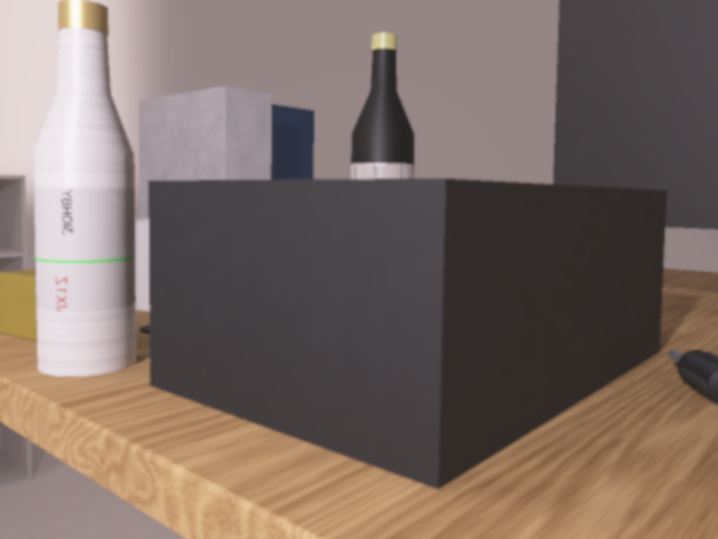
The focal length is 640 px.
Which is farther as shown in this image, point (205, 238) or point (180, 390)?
point (180, 390)

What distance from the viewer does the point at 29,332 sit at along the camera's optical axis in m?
0.490

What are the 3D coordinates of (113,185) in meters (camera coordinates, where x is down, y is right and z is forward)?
(-0.052, -0.153, 0.398)

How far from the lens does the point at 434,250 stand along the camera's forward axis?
245mm

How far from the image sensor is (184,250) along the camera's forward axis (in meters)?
0.349

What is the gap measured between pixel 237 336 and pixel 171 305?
5.7 cm

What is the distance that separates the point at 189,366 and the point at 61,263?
11.1 centimetres

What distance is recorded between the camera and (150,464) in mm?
283

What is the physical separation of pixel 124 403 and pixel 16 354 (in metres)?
0.150

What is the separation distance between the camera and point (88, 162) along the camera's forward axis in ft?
1.268

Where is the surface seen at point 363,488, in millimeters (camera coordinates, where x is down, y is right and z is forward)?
(85, 2, 255)

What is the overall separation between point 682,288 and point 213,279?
695 mm

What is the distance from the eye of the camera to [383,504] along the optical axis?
24.1 cm

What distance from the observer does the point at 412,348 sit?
0.840 ft

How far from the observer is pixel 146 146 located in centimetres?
253.0

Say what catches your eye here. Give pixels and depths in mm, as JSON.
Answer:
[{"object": "screwdriver", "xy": [711, 376], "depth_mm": 358}, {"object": "bottle", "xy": [85, 209], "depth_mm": 389}]
